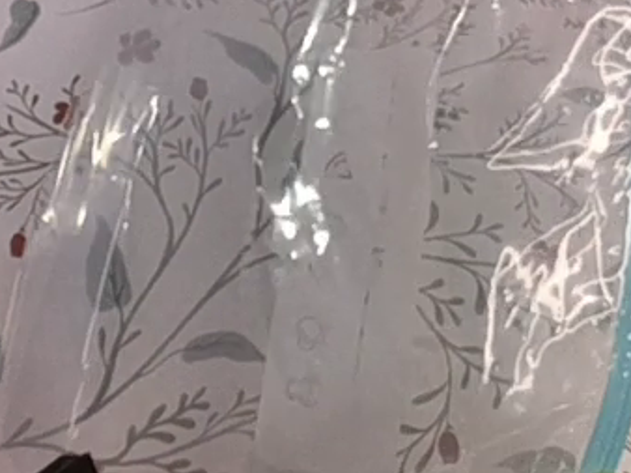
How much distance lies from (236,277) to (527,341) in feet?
0.328

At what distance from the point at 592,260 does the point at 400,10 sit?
0.128 meters

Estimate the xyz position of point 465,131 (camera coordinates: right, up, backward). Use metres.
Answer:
(0.057, 0.039, -0.235)

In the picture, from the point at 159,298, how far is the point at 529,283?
0.411ft

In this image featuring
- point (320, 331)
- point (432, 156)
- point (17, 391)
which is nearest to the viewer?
point (17, 391)

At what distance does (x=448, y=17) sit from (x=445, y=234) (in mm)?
100

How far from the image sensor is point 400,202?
21.8cm

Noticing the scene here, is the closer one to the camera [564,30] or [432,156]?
[432,156]

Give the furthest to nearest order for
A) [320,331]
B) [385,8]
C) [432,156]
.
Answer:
[385,8] → [432,156] → [320,331]

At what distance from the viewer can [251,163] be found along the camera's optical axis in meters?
0.213

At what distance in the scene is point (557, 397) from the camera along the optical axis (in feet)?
0.663

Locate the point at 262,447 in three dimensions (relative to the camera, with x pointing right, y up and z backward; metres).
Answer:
(-0.016, -0.062, -0.180)

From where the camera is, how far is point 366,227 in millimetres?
213

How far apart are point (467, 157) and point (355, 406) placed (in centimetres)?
10.1

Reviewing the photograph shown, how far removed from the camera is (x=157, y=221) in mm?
199

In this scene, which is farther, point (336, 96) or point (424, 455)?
point (336, 96)

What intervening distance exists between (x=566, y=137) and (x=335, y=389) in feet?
0.459

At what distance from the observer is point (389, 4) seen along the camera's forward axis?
25.1cm

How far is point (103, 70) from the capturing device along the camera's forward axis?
0.706 ft

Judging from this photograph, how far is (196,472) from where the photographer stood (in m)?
0.174

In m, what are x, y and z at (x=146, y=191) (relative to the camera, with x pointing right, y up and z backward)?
(-0.055, 0.014, -0.202)

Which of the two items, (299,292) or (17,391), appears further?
(299,292)

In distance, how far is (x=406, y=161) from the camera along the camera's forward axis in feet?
0.737
